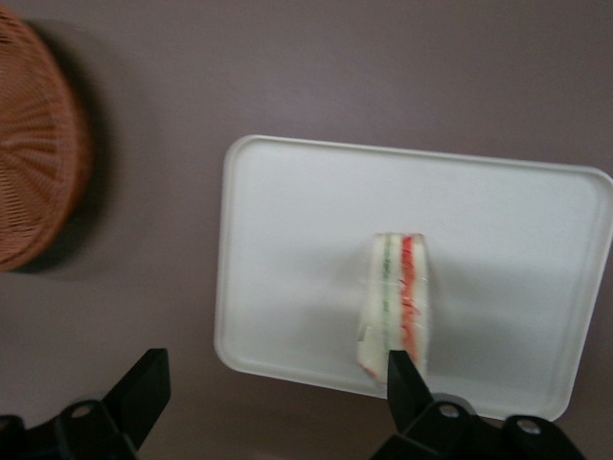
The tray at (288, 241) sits 0.402 m from the camera.
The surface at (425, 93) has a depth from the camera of 0.355 m.
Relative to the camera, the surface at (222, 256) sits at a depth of 0.417 m.
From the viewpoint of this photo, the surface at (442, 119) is 0.356 m away.
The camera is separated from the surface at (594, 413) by 0.378 m.
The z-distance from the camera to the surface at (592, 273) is 0.356 m.
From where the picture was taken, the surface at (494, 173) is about 0.356 m away.
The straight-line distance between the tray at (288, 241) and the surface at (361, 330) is 0.120 m.
